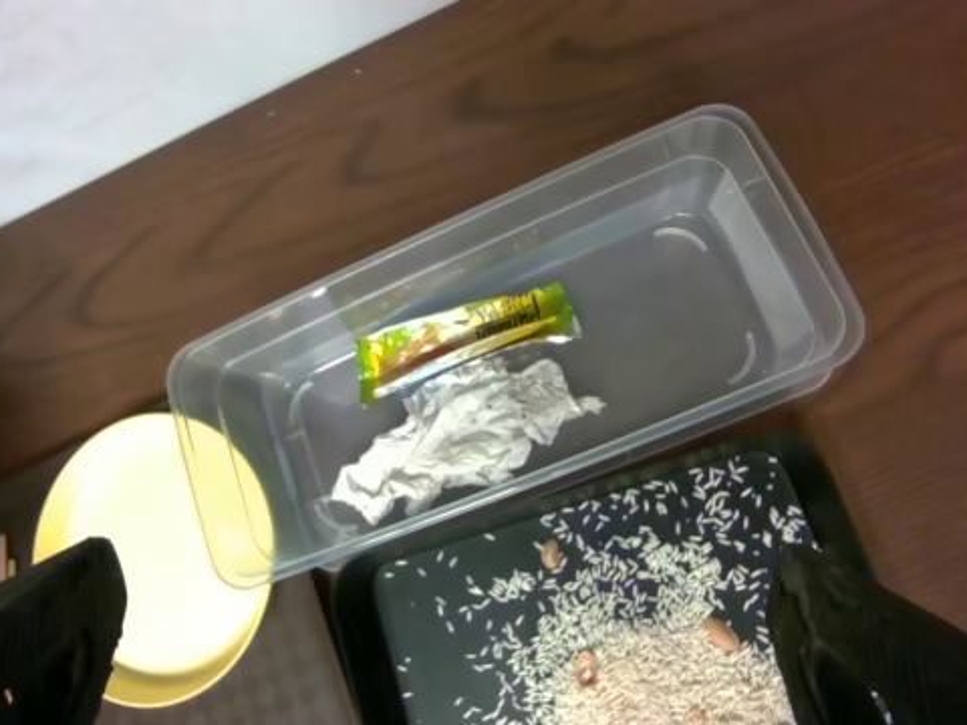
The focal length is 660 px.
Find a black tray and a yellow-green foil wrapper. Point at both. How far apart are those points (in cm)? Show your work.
Black tray: at (355, 611), depth ≈ 40.0 cm
Yellow-green foil wrapper: at (424, 345), depth ≈ 39.8 cm
Difference across the image ≈ 16.8 cm
Depth difference = 40.0 - 39.8 = 0.2 cm
Straight-line distance = sqrt(difference across the image^2 + depth difference^2) = sqrt(16.8^2 + 0.2^2) = 16.8 cm
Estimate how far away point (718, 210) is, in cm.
36.0
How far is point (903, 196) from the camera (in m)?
0.36
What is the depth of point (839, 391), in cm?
35.4
